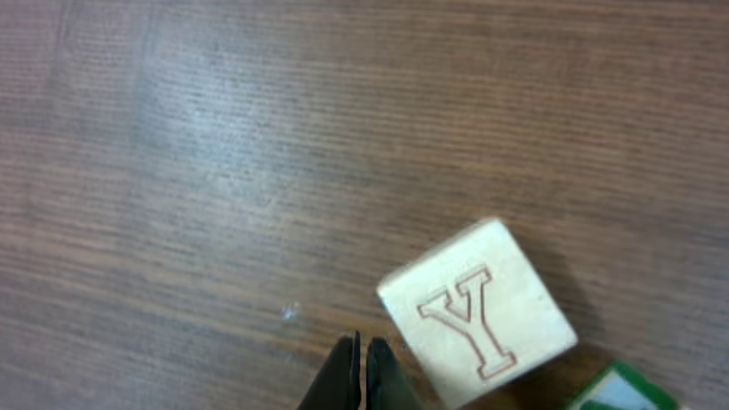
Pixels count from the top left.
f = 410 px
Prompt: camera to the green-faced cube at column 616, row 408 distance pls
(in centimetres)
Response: 8.9 cm

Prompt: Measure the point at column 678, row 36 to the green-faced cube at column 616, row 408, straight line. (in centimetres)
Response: 9.5 cm

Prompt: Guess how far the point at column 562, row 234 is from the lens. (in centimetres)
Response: 10.8 cm

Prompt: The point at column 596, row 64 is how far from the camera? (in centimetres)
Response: 10.9 cm

